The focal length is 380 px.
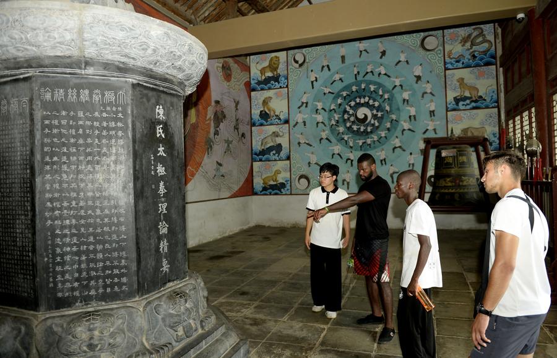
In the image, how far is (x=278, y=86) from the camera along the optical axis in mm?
9578

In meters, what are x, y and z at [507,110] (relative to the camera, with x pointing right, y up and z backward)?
(4.62, 1.39, -7.61)

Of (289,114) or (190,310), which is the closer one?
(190,310)

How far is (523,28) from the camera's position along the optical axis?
626 cm

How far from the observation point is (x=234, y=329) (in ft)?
8.50

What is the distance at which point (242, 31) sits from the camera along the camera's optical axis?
6.62m

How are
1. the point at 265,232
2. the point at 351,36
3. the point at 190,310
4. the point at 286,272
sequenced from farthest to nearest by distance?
the point at 265,232 > the point at 351,36 > the point at 286,272 > the point at 190,310

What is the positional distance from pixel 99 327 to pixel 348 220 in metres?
2.26

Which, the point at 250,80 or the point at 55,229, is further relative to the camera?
the point at 250,80

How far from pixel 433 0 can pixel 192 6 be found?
4.35 metres

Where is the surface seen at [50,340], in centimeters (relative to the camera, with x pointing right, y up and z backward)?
(-111, -79, -183)

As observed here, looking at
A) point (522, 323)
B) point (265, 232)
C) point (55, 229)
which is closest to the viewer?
point (522, 323)

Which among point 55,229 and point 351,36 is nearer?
point 55,229

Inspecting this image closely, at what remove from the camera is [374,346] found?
111 inches

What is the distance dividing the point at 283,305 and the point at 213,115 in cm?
529

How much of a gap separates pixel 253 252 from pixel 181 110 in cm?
447

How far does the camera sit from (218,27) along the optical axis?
6809 millimetres

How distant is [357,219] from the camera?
3203 millimetres

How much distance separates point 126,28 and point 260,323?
256 cm

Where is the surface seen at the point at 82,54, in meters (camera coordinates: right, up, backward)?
(-1.00, 0.63, -1.92)

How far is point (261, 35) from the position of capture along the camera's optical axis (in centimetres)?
651

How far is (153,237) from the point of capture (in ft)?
7.09

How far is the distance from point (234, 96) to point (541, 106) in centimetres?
614
